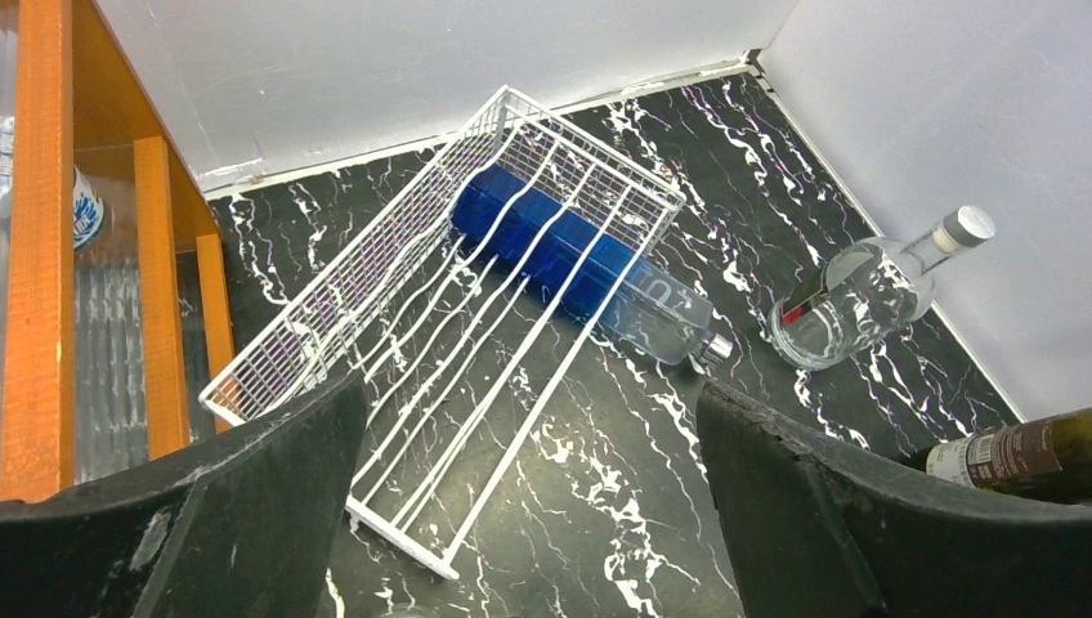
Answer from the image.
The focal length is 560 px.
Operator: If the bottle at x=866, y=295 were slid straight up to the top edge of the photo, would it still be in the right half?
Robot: Yes
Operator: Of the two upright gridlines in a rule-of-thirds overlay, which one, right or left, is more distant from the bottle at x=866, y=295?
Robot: Left
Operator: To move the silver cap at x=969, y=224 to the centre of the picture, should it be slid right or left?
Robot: Left
